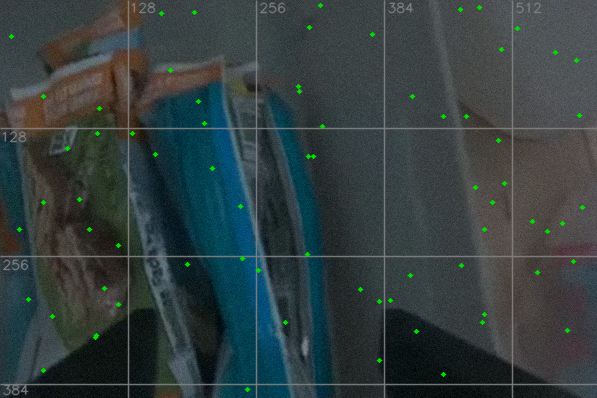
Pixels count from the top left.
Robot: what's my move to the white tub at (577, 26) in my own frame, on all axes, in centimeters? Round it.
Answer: right by 10, up by 5, forward by 9
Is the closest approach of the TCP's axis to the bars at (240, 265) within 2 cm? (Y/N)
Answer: Y
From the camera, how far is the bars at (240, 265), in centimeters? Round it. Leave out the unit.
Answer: 16
